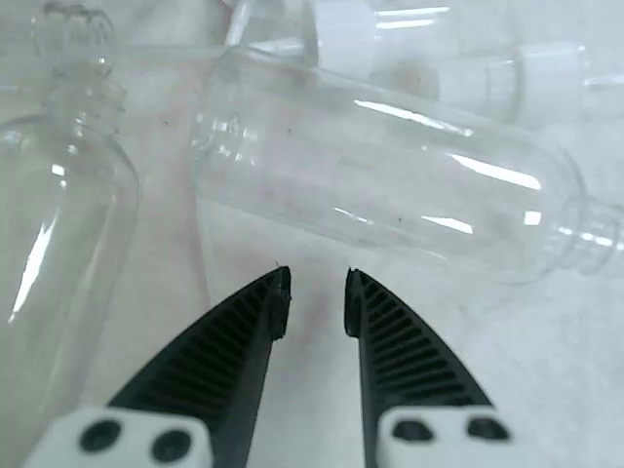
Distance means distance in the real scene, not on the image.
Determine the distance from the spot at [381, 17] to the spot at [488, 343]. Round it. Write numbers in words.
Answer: Fourteen centimetres
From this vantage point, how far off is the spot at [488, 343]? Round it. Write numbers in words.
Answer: Eighteen centimetres
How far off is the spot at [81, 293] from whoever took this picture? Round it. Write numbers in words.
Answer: Sixteen centimetres
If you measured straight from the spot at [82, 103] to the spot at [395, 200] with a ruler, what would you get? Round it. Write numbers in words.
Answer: Thirteen centimetres
